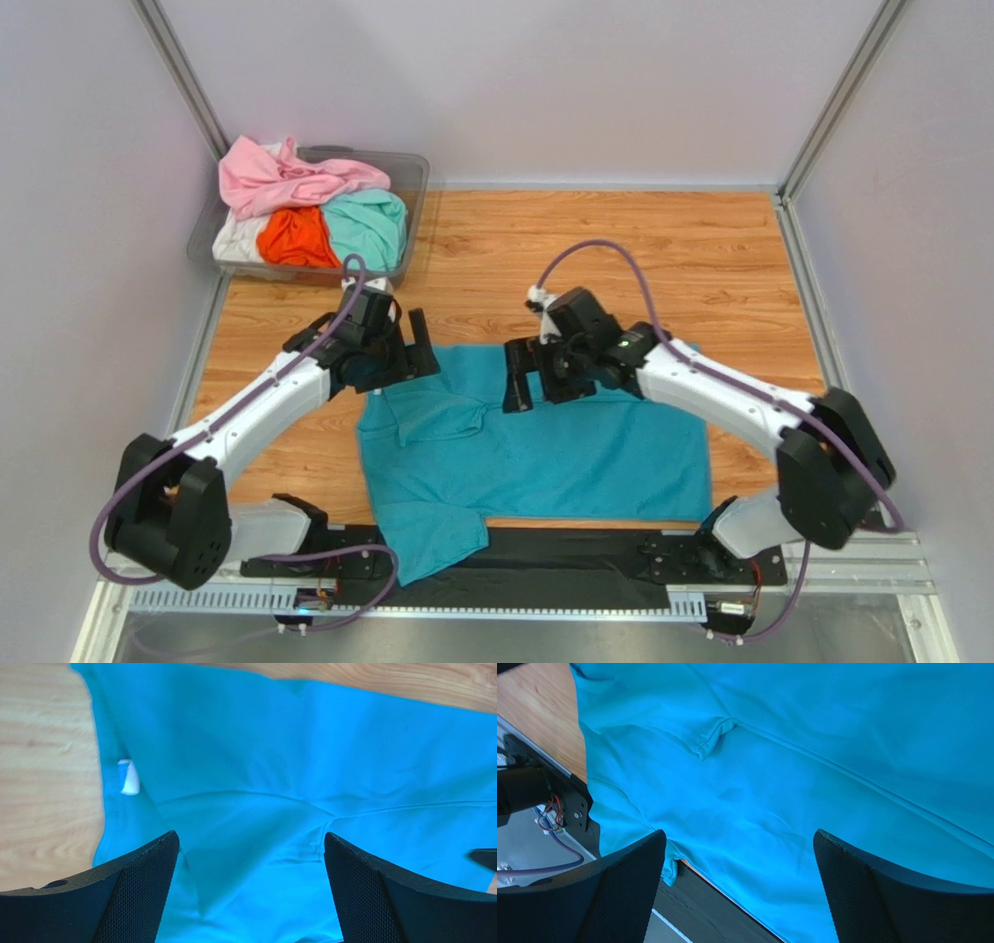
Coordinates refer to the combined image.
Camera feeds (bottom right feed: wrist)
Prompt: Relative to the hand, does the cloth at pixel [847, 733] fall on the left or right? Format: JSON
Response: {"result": "right"}

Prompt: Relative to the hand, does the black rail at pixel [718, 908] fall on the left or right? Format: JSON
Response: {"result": "left"}

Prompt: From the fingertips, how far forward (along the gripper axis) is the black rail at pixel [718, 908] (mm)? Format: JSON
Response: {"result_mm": 18}

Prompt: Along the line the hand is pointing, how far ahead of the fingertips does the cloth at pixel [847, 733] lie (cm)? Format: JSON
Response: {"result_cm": 7.8}

